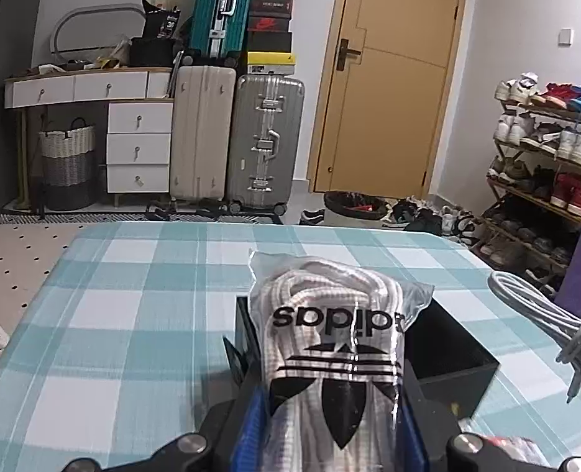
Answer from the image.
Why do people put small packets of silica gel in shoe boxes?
They absorb moisture, which helps keep the shoes dry and free of mould.
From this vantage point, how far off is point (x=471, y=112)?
About 2.31 m.
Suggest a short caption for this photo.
Packaged item on a checked tablecloth
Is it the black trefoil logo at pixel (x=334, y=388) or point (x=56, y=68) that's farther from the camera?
Point (x=56, y=68).
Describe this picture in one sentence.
A gripper is at a packaged striped item in front of a black box on a checked tablecloth, with suitcases, a door and shelves of shoes in the background.
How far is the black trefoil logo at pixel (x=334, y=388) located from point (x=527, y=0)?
About 2.54 m.
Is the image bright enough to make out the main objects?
Yes, the room is evenly lit and the main objects are easy to make out.
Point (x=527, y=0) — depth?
About 1.64 m.
